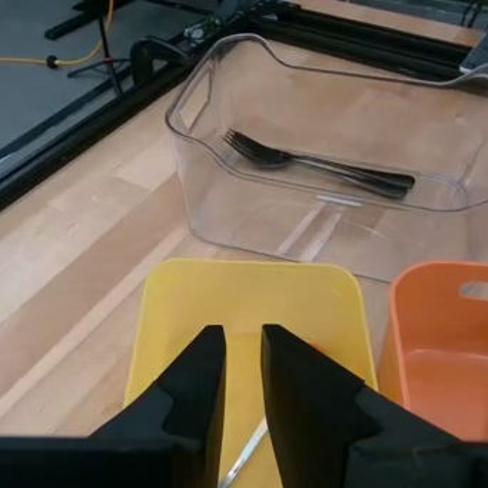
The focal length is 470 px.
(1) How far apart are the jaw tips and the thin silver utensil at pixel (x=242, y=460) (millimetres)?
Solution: 191
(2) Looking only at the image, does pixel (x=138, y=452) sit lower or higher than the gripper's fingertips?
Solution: lower
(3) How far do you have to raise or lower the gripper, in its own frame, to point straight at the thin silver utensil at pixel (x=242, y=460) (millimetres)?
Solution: down by 148
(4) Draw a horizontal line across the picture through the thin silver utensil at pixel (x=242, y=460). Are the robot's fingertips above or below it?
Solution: above
